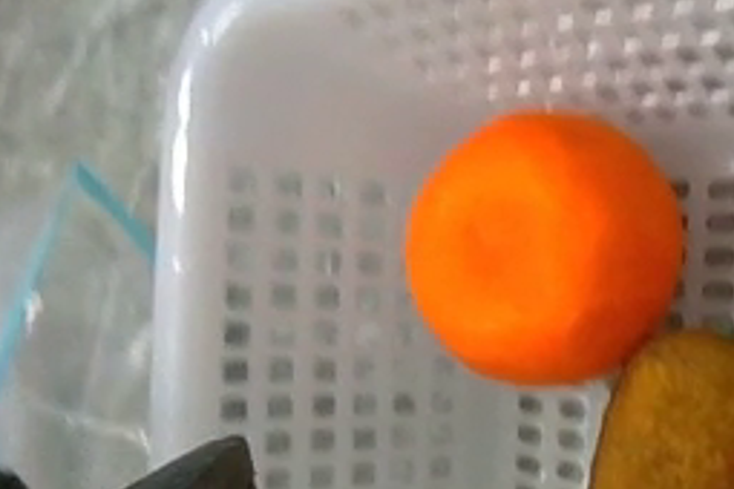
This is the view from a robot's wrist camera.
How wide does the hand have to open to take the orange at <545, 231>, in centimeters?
~7.4 centimeters
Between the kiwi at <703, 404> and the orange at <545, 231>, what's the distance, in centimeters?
~5.7 centimeters
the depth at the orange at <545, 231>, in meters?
~0.281 meters
